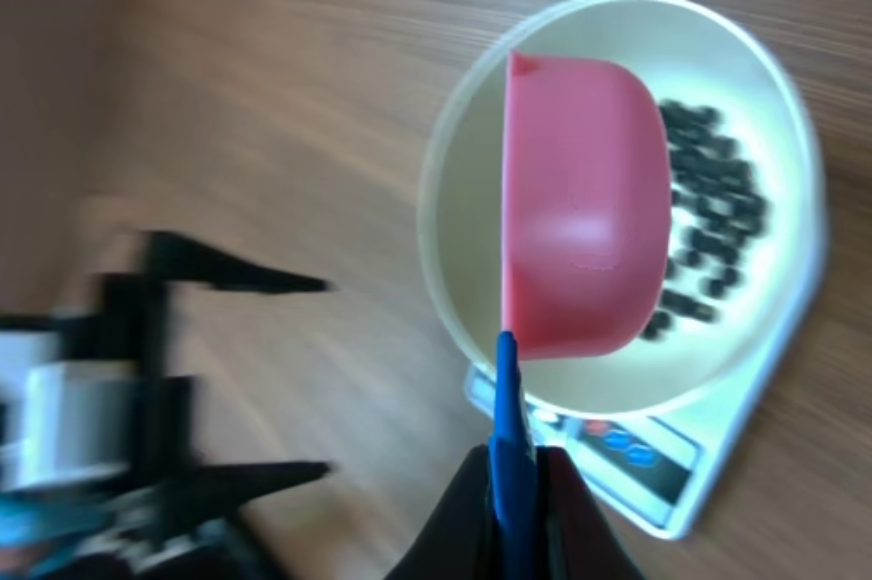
I'm wondering whether the pink scoop near (x=586, y=145) is less wide than 0.023 m. (Y/N) Answer: N
Now find how far the pink scoop near (x=586, y=145) is from the scale near (x=651, y=458). Answer: Best guess: 0.220 m.
which is deeper the pink scoop near (x=586, y=145) or the scale near (x=651, y=458) Answer: The scale is deeper.
